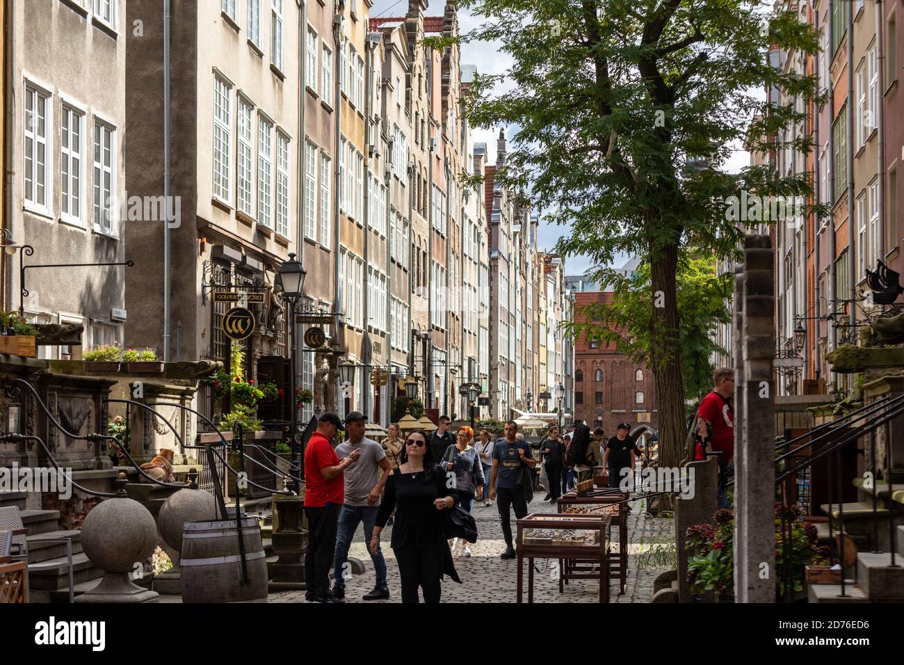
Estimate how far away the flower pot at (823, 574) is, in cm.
882.0
